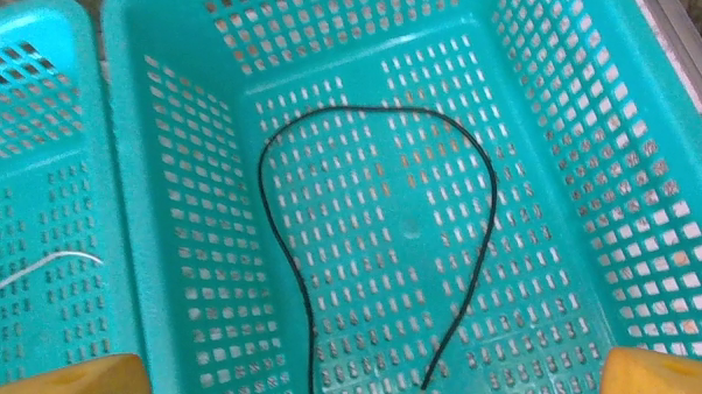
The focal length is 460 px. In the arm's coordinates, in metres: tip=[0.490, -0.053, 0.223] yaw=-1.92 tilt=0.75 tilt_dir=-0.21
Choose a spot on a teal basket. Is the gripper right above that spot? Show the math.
Teal basket: pixel (507, 26)
Where the gripper would land: (412, 353)
Error right in the picture ≈ 0.074 m
Error up in the picture ≈ 0.208 m
Picture right, in the arm's axes = (cos(yaw), sin(yaw)) = (cos(-1.92), sin(-1.92)) = (-0.342, -0.940)
Picture up, in the arm's axes = (-sin(yaw), cos(yaw)) = (0.940, -0.342)
Move = error right × picture right + error up × picture up = 0.074 × (-0.342, -0.940) + 0.208 × (0.940, -0.342) = (0.170, -0.141) m
Target = tip + move = (0.490, -0.053) + (0.170, -0.141) = (0.660, -0.194) m
Length of the move = √(0.170² + (-0.141)²) = 0.221 m
Lined up (within 0.02 m)? 0.221 ≥ 0.02, so no
